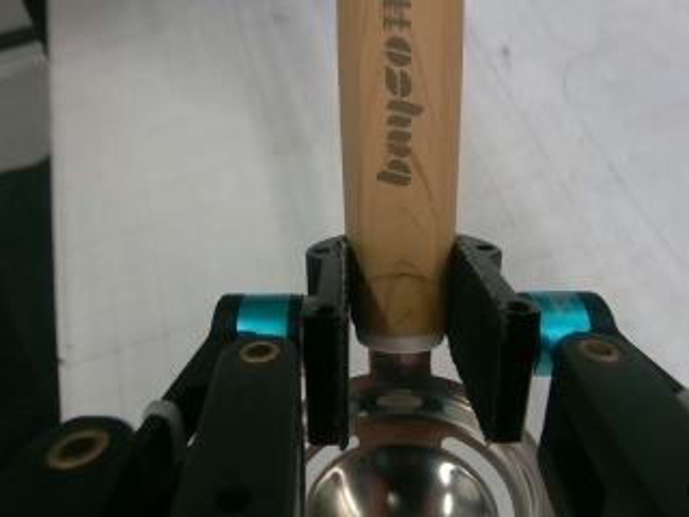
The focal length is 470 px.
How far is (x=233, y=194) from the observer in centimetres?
23.8

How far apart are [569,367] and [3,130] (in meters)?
1.496

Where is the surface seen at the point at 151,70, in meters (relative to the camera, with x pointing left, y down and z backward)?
(0.117, -0.114, -0.283)

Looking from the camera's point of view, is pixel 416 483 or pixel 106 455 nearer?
pixel 106 455

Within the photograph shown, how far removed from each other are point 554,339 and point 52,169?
0.280 meters

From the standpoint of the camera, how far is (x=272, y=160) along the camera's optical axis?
9.61 inches

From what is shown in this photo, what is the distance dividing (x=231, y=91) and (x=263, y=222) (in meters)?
0.090

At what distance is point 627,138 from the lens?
0.224m

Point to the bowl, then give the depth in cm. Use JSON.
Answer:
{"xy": [423, 474], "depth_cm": 8.4}

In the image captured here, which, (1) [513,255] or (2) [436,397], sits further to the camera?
(1) [513,255]

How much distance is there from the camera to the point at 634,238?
0.204m

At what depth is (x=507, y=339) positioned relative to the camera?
69mm

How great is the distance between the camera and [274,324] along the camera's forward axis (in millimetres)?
75

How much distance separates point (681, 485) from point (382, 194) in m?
0.058

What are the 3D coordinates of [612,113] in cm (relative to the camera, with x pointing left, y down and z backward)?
(-13.4, -7.3, -23.1)

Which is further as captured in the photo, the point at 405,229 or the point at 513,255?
the point at 513,255

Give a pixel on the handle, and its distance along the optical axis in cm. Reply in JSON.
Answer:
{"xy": [395, 138], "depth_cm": 8.3}

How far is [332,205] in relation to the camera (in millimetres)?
228

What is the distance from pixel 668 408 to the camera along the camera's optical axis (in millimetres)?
55
